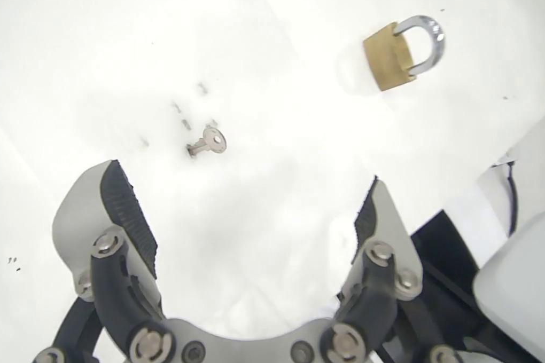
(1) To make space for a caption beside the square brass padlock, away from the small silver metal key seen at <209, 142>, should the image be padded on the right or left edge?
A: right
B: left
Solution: A
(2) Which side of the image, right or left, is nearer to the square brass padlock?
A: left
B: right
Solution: B
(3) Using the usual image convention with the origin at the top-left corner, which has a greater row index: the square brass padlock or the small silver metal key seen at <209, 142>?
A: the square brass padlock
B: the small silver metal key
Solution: B
